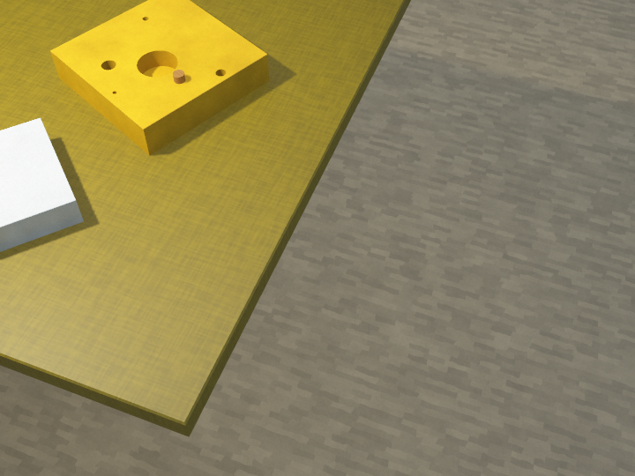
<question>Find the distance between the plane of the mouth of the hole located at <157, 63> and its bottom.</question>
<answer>1.0 inches.</answer>
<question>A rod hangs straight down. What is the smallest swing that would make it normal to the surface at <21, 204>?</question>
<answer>0°.</answer>
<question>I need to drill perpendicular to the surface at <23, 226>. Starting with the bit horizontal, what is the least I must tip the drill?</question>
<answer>0°.</answer>
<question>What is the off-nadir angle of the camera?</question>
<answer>37°.</answer>
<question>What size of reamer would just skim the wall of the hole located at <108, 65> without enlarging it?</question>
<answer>0.7 inches.</answer>
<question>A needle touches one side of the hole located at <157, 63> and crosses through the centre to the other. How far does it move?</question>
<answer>2.0 inches.</answer>
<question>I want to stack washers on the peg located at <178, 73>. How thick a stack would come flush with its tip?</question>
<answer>0.4 inches.</answer>
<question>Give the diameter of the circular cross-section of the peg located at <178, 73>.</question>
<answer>0.6 inches.</answer>
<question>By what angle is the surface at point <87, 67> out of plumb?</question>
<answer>90°.</answer>
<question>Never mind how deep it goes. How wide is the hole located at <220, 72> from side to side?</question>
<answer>0.5 inches.</answer>
